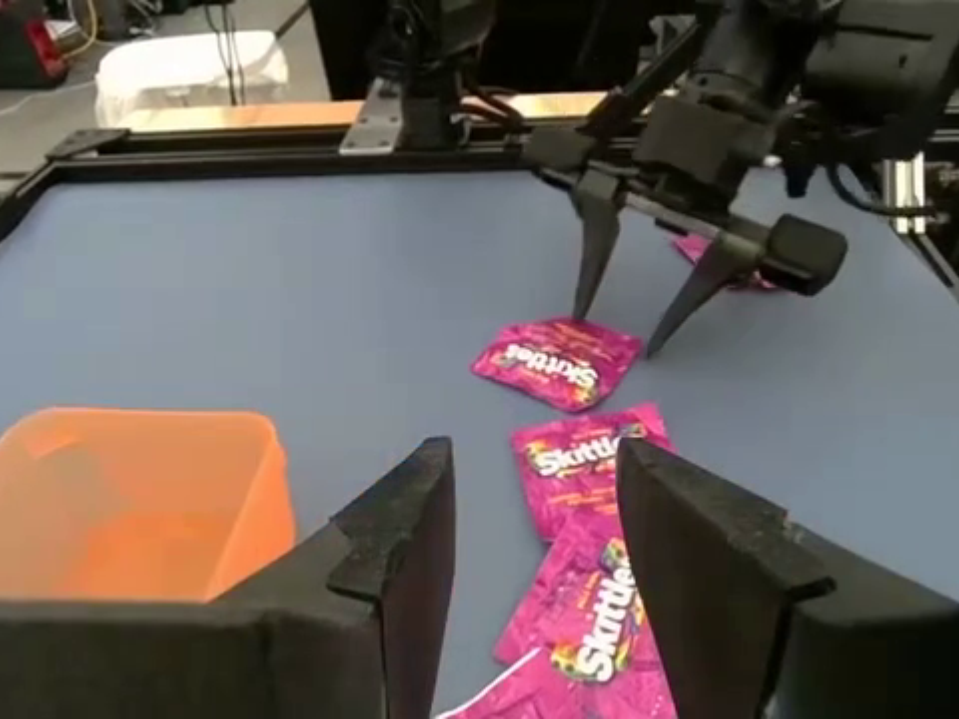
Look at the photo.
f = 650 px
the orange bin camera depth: 0.32 m
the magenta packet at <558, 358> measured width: 0.08 m
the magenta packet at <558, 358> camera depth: 0.39 m
